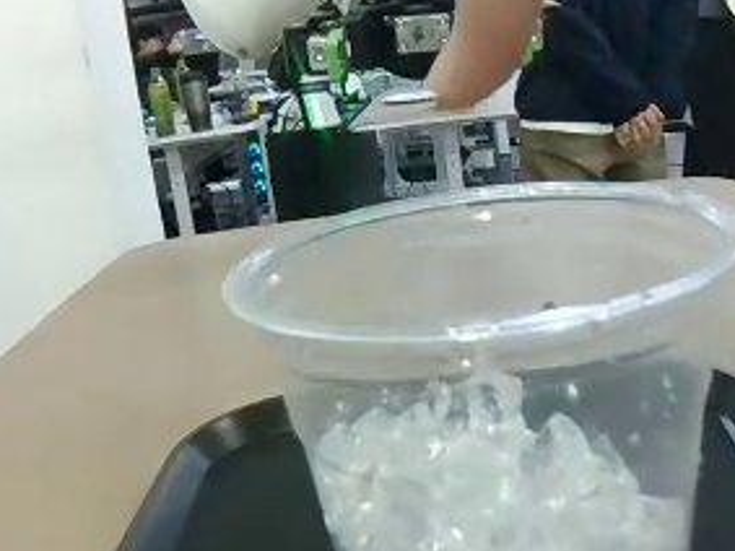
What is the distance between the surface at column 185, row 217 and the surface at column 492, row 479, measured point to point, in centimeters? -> 316.4cm
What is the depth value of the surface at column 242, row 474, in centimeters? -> 39.1cm
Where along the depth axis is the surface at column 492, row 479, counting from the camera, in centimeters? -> 14.3cm
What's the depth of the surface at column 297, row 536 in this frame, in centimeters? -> 33.3cm
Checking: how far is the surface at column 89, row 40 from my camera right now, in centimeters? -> 174.0cm
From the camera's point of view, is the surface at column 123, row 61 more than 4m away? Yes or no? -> no
